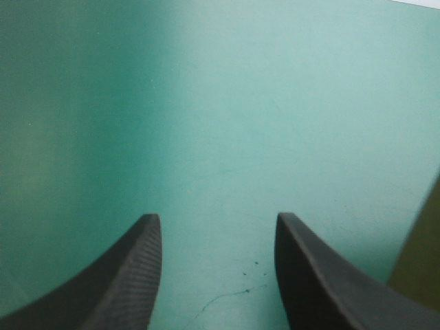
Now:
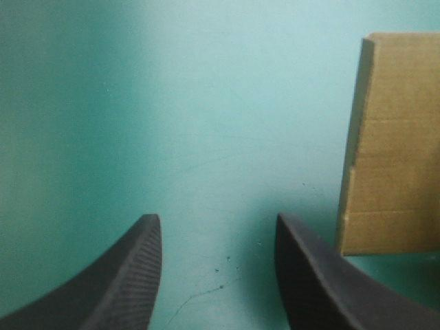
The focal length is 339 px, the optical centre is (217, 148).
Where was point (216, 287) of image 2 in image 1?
[243, 290]
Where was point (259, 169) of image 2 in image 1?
[293, 180]
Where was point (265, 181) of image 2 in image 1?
[298, 193]
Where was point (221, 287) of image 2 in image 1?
[247, 290]
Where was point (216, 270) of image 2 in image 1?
[244, 274]
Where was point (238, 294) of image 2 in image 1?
[263, 300]
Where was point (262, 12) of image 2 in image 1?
[308, 27]
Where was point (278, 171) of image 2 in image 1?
[311, 184]
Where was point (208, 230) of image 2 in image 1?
[239, 234]
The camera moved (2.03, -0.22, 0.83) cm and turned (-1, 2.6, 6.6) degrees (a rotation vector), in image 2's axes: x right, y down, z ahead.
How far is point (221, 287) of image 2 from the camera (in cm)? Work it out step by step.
Match in image 1: (247, 290)
Lens distortion: small
Corrected for the turn = (247, 290) rotated by (1, -2.6, -6.6) degrees = (247, 279)
Parallax in x = 247 - 221 = 26 px
Pixels from centre = 247 - 217 = 30 px
Depth = (focal length * move right - pixels from centre * move ahead) / parallax = (339 * 2.03 - 30 * 0.83) / 26 = (688.17 - 24.9) / 26 = 663.27 / 26 = 25.5 cm
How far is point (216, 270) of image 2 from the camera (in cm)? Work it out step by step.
Match in image 1: (244, 274)
Lens distortion: small
Corrected for the turn = (244, 274) rotated by (1, -2.6, -6.6) degrees = (242, 264)
Parallax in x = 242 - 216 = 26 px
Pixels from centre = 242 - 217 = 25 px
Depth = (focal length * move right - pixels from centre * move ahead) / parallax = (339 * 2.03 - 25 * 0.83) / 26 = (688.17 - 20.75) / 26 = 667.42 / 26 = 25.7 cm
